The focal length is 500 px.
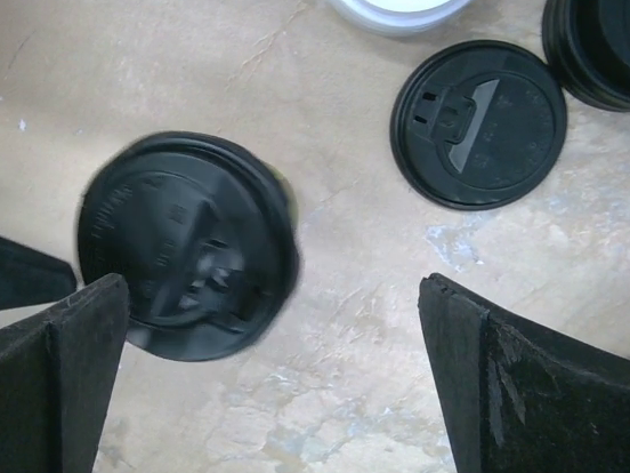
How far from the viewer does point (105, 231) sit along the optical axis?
17.1 centimetres

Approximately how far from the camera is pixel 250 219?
0.16 meters

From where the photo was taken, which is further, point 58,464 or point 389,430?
point 389,430

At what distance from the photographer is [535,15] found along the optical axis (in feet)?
0.86

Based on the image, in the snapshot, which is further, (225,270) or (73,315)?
(225,270)

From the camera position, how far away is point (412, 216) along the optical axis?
28.8cm

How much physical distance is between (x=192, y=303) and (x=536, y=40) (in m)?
0.22

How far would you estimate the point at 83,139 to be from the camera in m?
0.29

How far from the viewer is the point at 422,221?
0.29 meters

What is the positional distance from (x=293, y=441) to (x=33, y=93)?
274mm

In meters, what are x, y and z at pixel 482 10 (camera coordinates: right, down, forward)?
(0.087, -0.117, 0.263)

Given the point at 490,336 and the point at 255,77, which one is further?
the point at 255,77

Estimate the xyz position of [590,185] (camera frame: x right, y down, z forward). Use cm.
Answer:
(14.9, -2.8, 27.8)

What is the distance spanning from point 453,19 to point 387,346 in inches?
7.39

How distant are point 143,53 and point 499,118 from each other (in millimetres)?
200

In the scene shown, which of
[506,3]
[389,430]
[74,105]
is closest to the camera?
[506,3]

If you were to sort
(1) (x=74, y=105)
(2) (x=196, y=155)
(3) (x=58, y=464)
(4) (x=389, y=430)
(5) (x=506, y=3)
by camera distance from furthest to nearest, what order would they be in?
(4) (x=389, y=430), (1) (x=74, y=105), (5) (x=506, y=3), (2) (x=196, y=155), (3) (x=58, y=464)

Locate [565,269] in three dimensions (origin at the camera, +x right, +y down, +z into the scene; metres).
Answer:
(0.140, 0.018, 0.289)

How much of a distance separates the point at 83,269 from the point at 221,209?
0.198ft

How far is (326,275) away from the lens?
0.30 m

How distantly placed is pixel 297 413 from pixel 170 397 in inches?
3.35

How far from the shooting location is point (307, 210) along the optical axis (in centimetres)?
29.2

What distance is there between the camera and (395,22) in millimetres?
235
